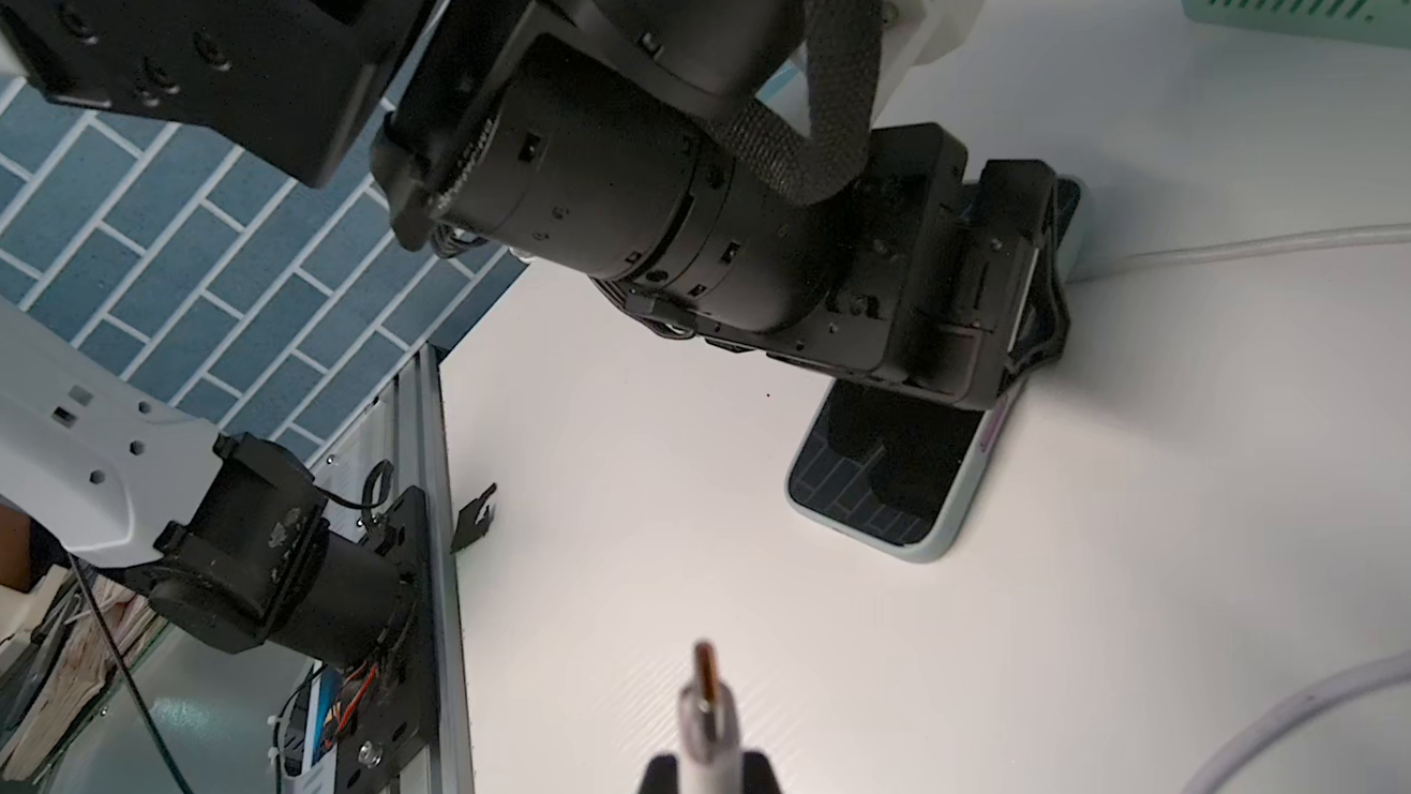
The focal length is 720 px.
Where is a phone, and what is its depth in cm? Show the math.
Pixel: (890, 464)
Edges: (821, 404), (983, 476)
Size in pixels = sqrt((983 - 821)**2 + (476 - 404)**2) = 177 px
Actual size ~ 6.9 cm
Depth = focal length * actual size / size in pixels = 720 * 6.9 / 177 = 28.1 cm
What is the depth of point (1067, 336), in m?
0.254
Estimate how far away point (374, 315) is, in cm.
65.8
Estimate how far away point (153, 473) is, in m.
0.324
